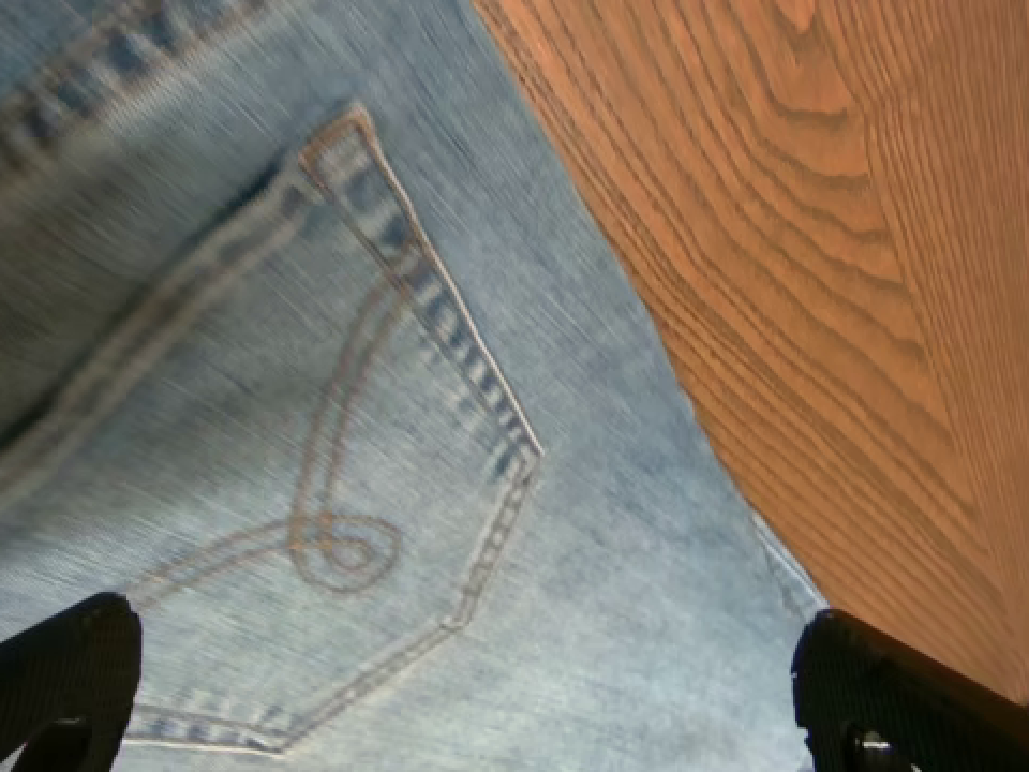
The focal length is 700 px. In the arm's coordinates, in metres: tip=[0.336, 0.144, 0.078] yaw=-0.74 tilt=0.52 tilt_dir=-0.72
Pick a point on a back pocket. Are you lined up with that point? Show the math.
Back pocket: at (266, 470)
Spot straight below the gripper: (280, 388)
Error right in the image ≈ -0.005 m
Error up in the image ≈ -0.021 m
Image right, in the arm's axes = (cos(yaw), sin(yaw)) = (cos(-0.74), sin(-0.74)) = (0.738, -0.674)
Image up, in the arm's axes = (-sin(yaw), cos(yaw)) = (0.674, 0.738)
Move = error right × image right + error up × image up = -0.005 × (0.738, -0.674) + (-0.021) × (0.674, 0.738) = (-0.018, -0.012) m
New position = tip + move = (0.336, 0.144) + (-0.018, -0.012) = (0.318, 0.132) m
Distance to move = √((-0.018)² + (-0.012)²) = 0.022 m
Lined up (within 0.02 m)? 0.022 ≥ 0.02, so no
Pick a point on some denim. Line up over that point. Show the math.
Denim: at (228, 367)
Spot straight below the gripper: (280, 388)
Error right in the image ≈ -0.010 m
Error up in the image ≈ 0.008 m
Image right, in the arm's axes = (cos(yaw), sin(yaw)) = (cos(-0.74), sin(-0.74)) = (0.738, -0.674)
Image up, in the arm's axes = (-sin(yaw), cos(yaw)) = (0.674, 0.738)
Move = error right × image right + error up × image up = -0.010 × (0.738, -0.674) + 0.008 × (0.674, 0.738) = (-0.002, 0.013) m
New position = tip + move = (0.336, 0.144) + (-0.002, 0.013) = (0.334, 0.157) m
Distance to move = √((-0.002)² + 0.013²) = 0.013 m
Lined up to begin with (within 0.02 m)? 0.013 < 0.02, so yes
